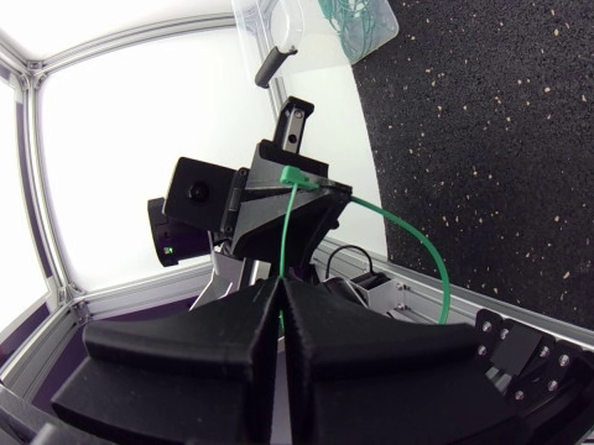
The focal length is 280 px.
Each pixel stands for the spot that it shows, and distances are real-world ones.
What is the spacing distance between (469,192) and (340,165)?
0.33m

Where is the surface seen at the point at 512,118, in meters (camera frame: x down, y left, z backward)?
(-0.101, -0.221, -0.208)

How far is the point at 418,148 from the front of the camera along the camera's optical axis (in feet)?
1.17

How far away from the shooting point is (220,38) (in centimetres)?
68.8

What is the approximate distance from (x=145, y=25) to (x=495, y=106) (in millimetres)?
847

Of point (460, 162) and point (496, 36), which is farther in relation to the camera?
point (460, 162)

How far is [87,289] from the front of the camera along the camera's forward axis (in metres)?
0.64

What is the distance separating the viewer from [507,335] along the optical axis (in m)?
0.23

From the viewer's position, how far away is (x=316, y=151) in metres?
0.68

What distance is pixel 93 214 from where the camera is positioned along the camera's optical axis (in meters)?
0.63

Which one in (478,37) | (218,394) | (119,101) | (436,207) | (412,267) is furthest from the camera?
(119,101)

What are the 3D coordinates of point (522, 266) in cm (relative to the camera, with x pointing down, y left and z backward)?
(5.3, -25.5, -23.9)

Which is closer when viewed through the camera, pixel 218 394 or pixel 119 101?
pixel 218 394

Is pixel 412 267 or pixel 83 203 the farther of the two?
pixel 83 203

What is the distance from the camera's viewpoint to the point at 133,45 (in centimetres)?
59.2

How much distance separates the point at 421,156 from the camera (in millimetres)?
356

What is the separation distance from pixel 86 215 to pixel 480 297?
0.89 meters

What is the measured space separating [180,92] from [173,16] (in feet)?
0.79

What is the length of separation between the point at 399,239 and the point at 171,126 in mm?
633

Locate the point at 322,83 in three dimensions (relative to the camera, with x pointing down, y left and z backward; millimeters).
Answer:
(-300, -58, -555)

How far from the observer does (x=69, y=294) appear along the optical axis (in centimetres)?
58.5

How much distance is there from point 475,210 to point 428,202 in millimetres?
83

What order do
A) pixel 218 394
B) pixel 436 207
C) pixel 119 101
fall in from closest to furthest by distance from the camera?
pixel 218 394
pixel 436 207
pixel 119 101
